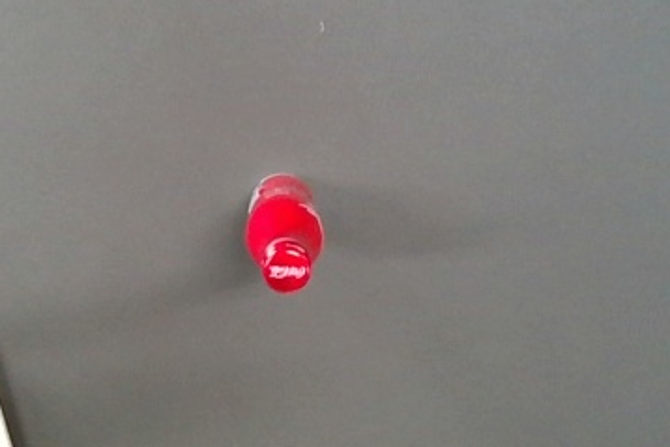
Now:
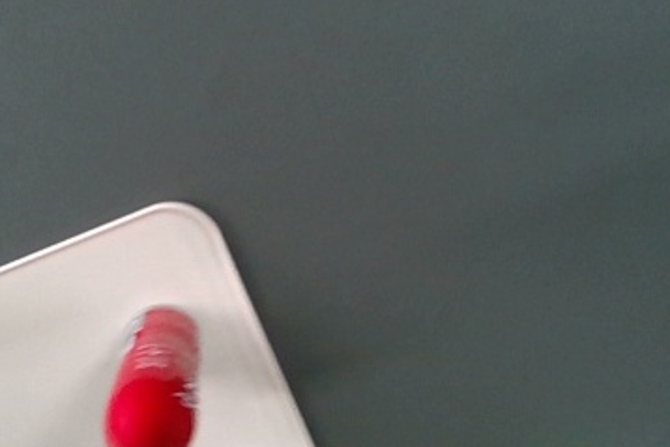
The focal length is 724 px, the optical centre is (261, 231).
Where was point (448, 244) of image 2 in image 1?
[150, 404]
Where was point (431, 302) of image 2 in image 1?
[132, 443]
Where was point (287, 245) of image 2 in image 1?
[29, 378]
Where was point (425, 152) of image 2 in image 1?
[141, 334]
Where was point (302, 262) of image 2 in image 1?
[38, 393]
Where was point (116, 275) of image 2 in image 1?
out of view
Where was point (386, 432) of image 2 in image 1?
out of view
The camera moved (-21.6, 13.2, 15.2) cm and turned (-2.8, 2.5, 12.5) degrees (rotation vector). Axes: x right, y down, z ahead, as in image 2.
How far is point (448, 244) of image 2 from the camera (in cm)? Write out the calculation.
Match in image 1: (150, 404)
Lens distortion: small
With the camera's turn undone = (150, 404) rotated by (2.8, -2.5, -12.5) degrees = (155, 391)
Shift in x = 155 - 448 = -293 px
Pixels from centre = 155 - 261 = -106 px
Depth = (focal length * move right - pixels from centre * move ahead) / shift = (724 * (-21.6) - (-106) * 15.2) / (-293) = (-15638.4 - (-1611.2)) / (-293) = -14027.2 / (-293) = 47.9 cm
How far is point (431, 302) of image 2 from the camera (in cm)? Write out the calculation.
Match in image 1: (132, 443)
Lens distortion: small
With the camera's turn undone = (132, 443) rotated by (2.8, -2.5, -12.5) degrees = (146, 433)
Shift in x = 146 - 431 = -285 px
Pixels from centre = 146 - 261 = -115 px
Depth = (focal length * move right - pixels from centre * move ahead) / shift = (724 * (-21.6) - (-115) * 15.2) / (-285) = (-15638.4 - (-1748)) / (-285) = -13890.4 / (-285) = 48.7 cm
